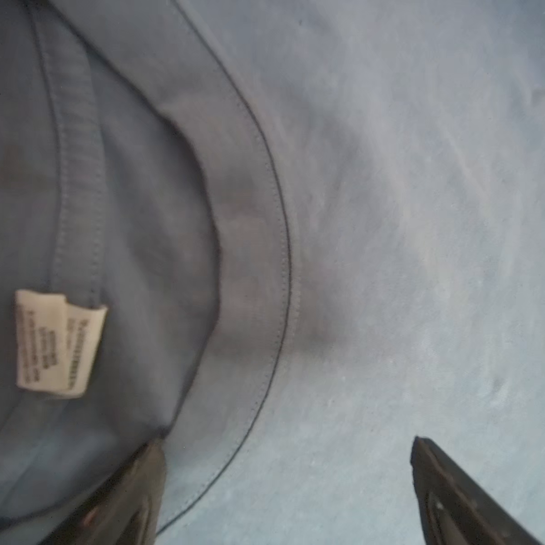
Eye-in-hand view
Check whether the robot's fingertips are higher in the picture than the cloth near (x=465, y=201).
no

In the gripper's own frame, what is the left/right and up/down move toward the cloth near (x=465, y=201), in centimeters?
right 8.6 cm / up 5.6 cm

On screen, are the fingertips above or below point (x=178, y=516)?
above

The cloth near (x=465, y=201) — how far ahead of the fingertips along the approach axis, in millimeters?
about 85 mm

